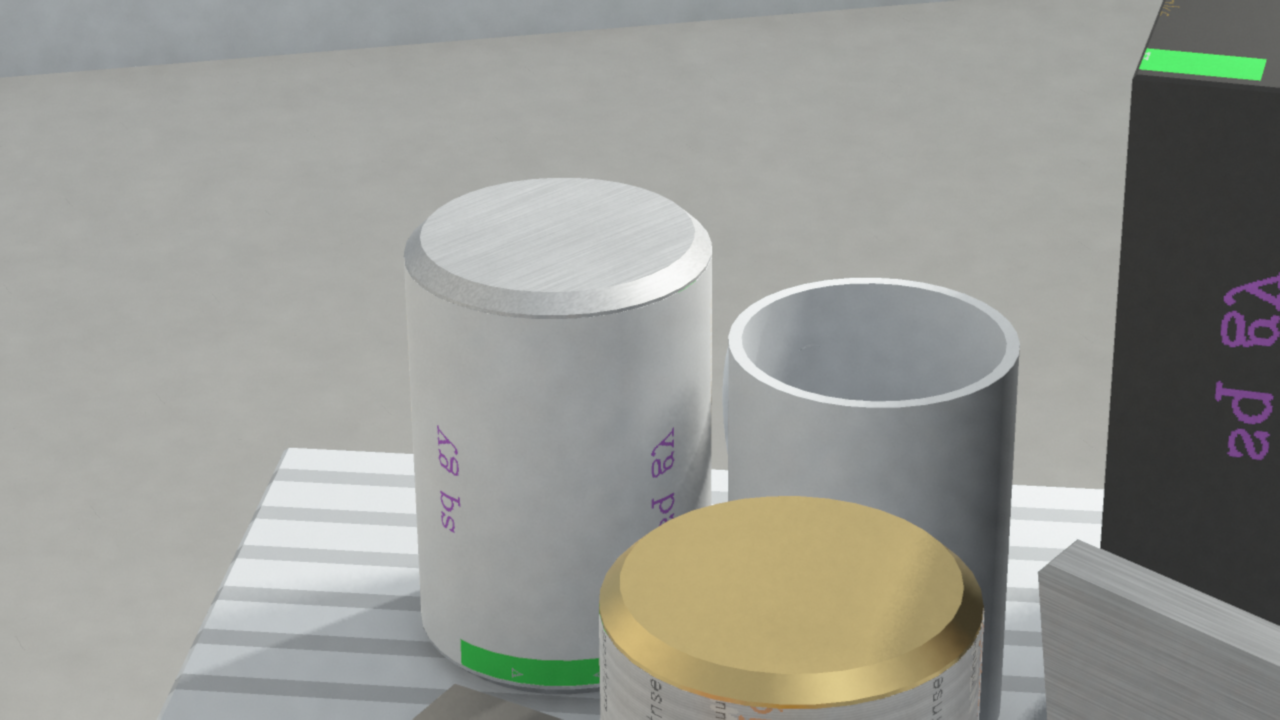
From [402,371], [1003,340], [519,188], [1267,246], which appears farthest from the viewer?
[402,371]

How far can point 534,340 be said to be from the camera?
69.9 centimetres

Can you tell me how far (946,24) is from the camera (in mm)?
3748

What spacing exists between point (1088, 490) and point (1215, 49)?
278 mm

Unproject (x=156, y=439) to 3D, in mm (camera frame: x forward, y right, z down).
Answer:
(2802, -447, 74)

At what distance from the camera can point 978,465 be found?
2.254ft

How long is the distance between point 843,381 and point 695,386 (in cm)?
3.9

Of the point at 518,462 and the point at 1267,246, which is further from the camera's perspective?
the point at 518,462

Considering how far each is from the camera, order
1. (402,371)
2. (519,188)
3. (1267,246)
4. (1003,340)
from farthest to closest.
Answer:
(402,371), (519,188), (1003,340), (1267,246)

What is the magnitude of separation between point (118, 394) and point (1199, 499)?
7.755 ft

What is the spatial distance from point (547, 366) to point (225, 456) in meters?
2.103

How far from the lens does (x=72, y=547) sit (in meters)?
2.628

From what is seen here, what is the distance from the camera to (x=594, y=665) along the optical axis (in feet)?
2.426

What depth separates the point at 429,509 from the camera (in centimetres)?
74.1

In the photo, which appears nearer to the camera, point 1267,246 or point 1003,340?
point 1267,246

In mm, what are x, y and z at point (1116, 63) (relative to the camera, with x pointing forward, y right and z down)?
(3625, 570, -355)

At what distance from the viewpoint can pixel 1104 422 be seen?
281.5cm

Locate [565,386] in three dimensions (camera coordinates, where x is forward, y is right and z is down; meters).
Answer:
(0.704, -0.017, 0.006)

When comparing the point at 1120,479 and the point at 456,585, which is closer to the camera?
the point at 1120,479

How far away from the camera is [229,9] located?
3637mm

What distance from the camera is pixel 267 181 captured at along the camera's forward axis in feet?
10.935

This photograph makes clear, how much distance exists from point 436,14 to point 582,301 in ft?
9.948

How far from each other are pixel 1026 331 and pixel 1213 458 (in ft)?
7.897
